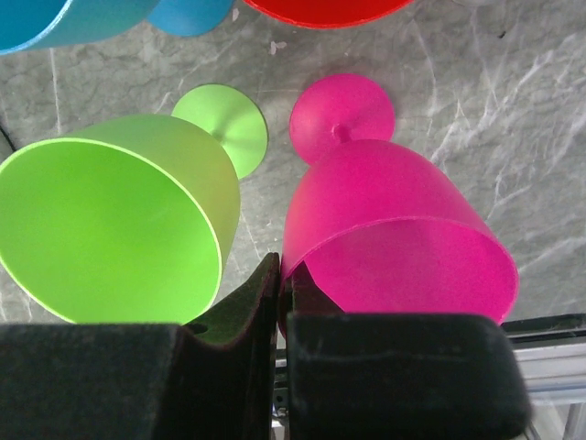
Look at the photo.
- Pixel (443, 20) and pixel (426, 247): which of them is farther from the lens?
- pixel (443, 20)
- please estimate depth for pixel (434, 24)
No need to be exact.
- 24 centimeters
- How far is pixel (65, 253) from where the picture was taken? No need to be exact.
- 15 centimeters
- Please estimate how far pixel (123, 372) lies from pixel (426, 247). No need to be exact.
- 16 centimeters
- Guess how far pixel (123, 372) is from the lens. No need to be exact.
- 3 centimeters
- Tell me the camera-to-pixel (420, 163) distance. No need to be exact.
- 14 centimeters
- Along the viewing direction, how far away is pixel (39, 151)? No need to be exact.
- 12 centimeters
